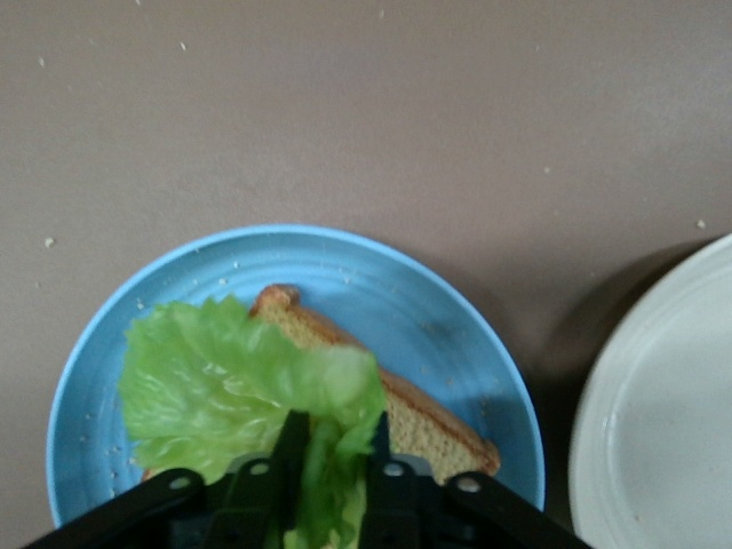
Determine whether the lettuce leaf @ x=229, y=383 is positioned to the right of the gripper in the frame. no
